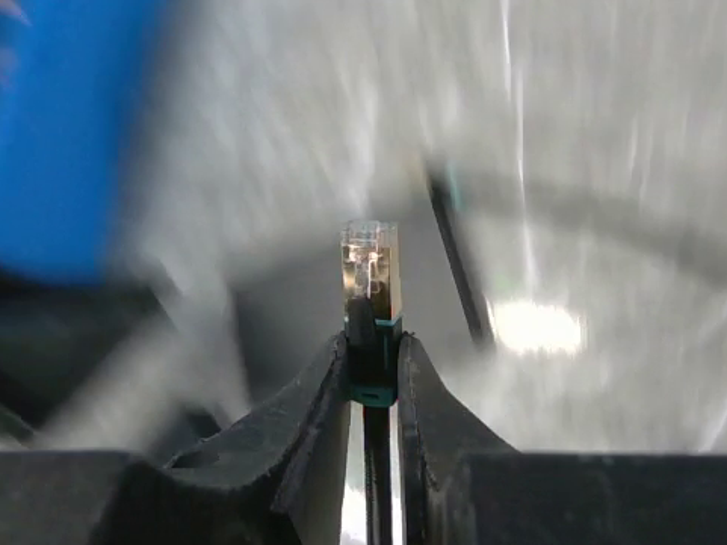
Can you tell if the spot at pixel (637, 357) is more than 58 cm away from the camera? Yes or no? No.
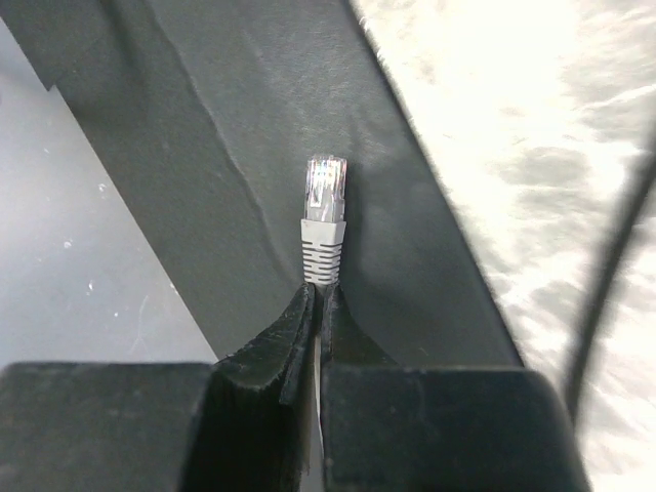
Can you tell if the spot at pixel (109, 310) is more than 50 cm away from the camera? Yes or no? No.
